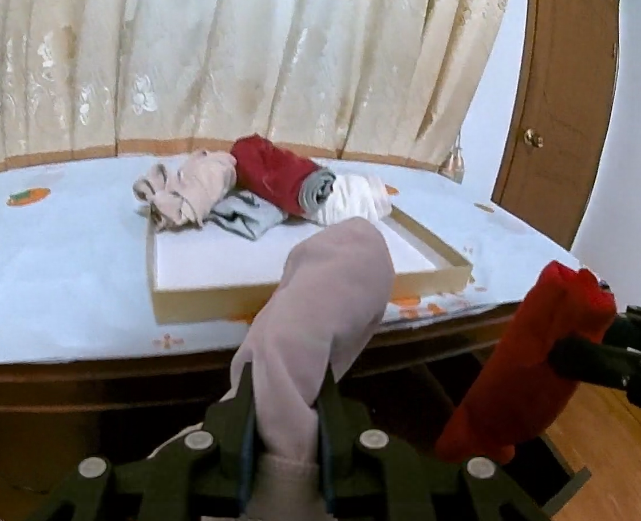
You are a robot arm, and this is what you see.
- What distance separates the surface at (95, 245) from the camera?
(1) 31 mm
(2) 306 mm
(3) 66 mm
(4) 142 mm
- (2)
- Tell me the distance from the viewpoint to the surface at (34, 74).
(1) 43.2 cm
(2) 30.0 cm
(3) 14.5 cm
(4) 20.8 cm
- (1)
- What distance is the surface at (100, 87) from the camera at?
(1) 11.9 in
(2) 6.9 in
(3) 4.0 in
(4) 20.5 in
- (4)
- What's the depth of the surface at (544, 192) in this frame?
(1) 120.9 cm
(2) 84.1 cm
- (1)
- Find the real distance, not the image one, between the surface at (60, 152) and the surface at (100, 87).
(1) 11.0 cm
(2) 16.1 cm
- (2)
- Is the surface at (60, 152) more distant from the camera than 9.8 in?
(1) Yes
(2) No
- (1)
